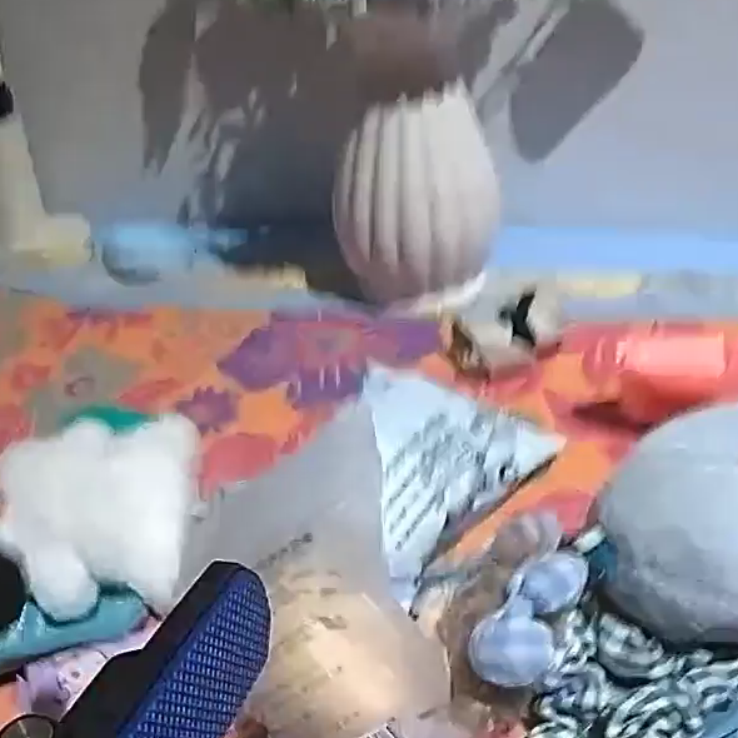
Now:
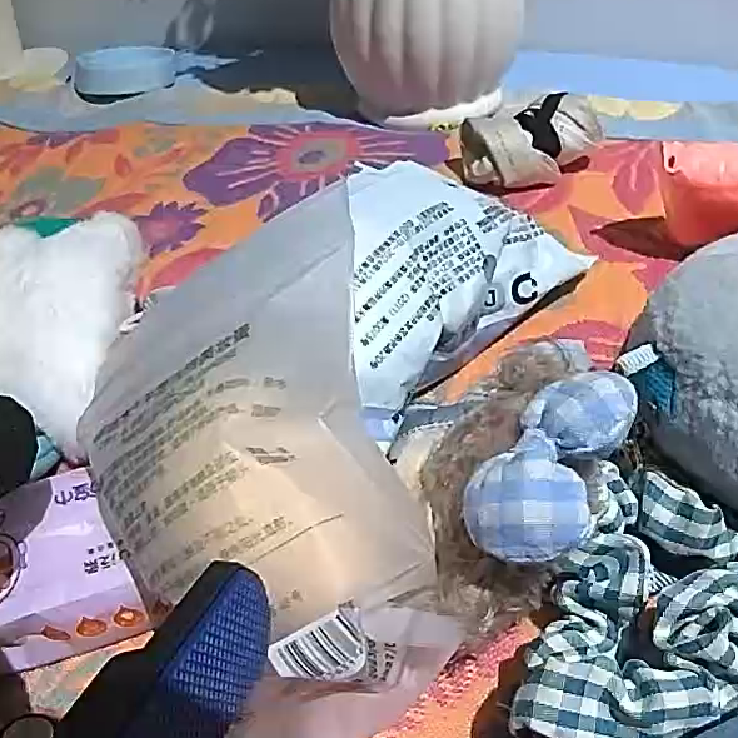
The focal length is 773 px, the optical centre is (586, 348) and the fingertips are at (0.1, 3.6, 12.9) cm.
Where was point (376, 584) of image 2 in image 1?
[410, 706]
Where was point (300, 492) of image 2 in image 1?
[354, 646]
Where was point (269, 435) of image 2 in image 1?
[331, 607]
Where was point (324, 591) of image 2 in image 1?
[375, 711]
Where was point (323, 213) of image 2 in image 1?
[352, 429]
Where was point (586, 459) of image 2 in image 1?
[553, 614]
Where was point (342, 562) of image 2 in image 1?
[386, 692]
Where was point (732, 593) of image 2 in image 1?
[661, 702]
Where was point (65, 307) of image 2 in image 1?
[149, 498]
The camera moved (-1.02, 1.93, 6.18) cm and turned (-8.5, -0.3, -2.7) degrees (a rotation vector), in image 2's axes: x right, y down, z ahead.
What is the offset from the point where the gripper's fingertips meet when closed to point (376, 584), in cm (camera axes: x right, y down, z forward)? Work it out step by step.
Same point in image 1: (410, 706)
Lens distortion: too large to triangulate
Depth by eye ≈ 11.8 cm
Right of the camera ≈ -3.4 cm
Down from the camera ≈ 3.8 cm
Offset = (right, down, depth) − fingertips = (-3.4, 3.8, 11.8) − (0.1, 3.6, 12.9) = (-3.5, 0.2, -1.1) cm
Between the fingers? maybe
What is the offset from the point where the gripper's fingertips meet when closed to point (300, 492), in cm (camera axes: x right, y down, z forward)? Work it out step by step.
Same point in image 1: (354, 646)
Lens distortion: too large to triangulate
Depth by eye ≈ 11.6 cm
Right of the camera ≈ -4.6 cm
Down from the camera ≈ 2.3 cm
Offset = (right, down, depth) − fingertips = (-4.6, 2.3, 11.6) − (0.1, 3.6, 12.9) = (-4.7, -1.3, -1.3) cm
Between the fingers? maybe
